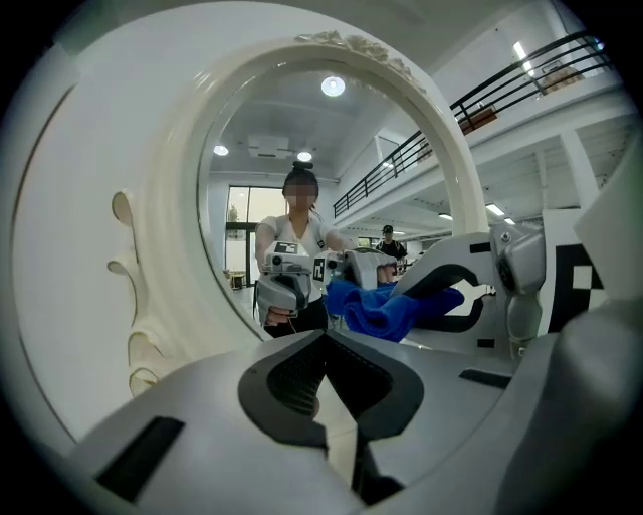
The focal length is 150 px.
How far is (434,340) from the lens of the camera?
0.326 feet

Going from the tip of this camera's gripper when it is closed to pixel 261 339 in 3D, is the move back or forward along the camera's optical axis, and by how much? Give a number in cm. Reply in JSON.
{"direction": "forward", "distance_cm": 2.6}

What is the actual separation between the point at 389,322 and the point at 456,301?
72 mm

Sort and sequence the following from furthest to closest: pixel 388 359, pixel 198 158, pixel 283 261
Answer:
pixel 283 261 → pixel 198 158 → pixel 388 359

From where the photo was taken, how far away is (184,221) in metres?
0.095

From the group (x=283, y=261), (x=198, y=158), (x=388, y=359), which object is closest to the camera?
(x=388, y=359)

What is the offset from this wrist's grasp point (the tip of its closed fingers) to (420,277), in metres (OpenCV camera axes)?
(0.077, -0.034, 0.010)

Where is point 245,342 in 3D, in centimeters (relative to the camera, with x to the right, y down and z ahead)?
(-6.8, 7.7, 11.3)

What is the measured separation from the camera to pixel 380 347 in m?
0.075

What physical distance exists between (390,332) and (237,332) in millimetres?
125

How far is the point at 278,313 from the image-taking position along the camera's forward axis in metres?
0.277

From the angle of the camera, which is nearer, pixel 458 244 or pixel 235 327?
pixel 458 244

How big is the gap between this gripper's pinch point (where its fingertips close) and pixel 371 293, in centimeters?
4.3

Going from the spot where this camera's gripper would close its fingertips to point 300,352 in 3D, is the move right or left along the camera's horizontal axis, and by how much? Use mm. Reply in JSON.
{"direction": "left", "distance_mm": 20}

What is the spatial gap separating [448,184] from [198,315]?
1.540ft

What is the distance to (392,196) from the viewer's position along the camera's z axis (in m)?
3.279

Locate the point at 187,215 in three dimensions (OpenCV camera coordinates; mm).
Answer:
(-115, -33, 100)

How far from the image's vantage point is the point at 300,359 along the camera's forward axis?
7.3 cm

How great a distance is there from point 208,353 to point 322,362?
0.301ft

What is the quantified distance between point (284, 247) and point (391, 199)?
12.076 feet

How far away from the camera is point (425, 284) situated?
0.376 feet

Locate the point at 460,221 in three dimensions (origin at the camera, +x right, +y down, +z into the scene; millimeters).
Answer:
(293, -71, 255)

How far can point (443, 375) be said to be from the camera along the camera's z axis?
0.129 feet

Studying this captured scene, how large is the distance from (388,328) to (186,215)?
184mm

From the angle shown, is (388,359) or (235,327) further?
(235,327)

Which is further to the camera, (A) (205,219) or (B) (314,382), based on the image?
(A) (205,219)

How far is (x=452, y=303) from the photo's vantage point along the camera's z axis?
10.8 cm
